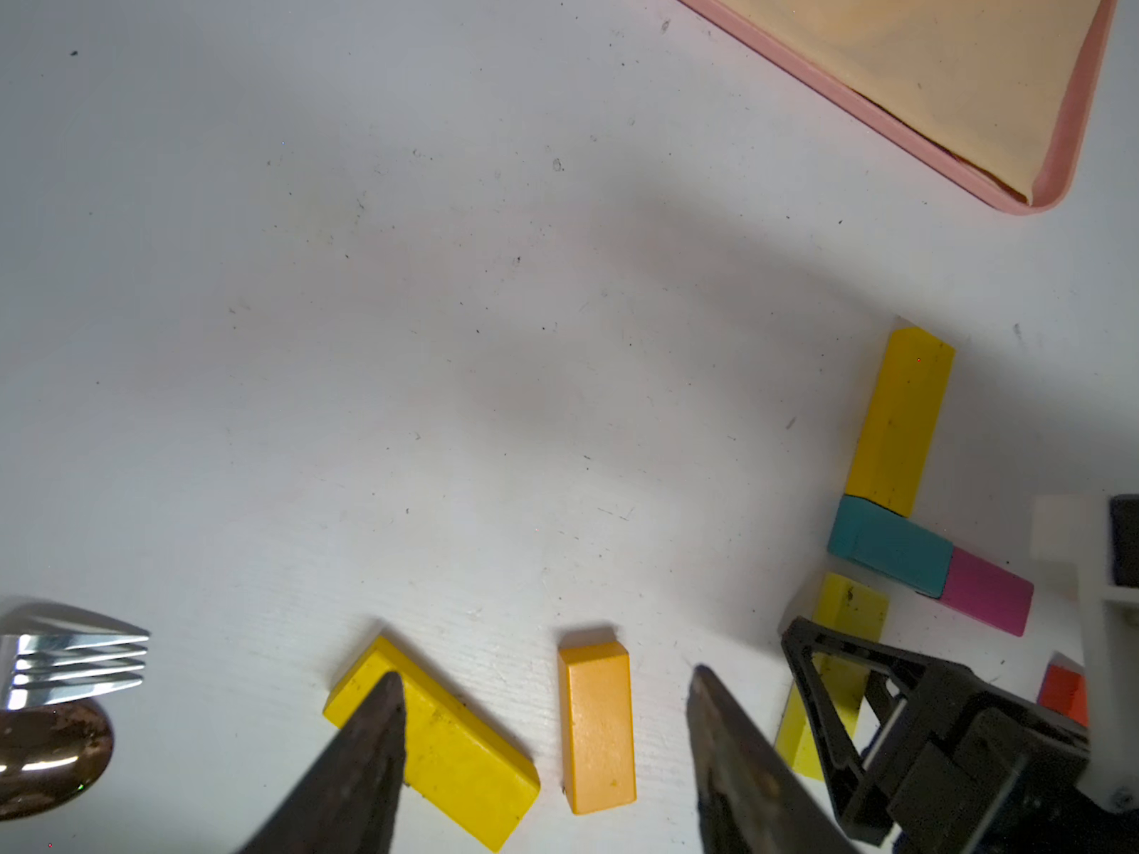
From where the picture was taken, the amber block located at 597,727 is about 20.4 centimeters away.
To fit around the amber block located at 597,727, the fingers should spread 3.1 centimeters.
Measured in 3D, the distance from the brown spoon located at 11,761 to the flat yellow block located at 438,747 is 14.8 centimeters.
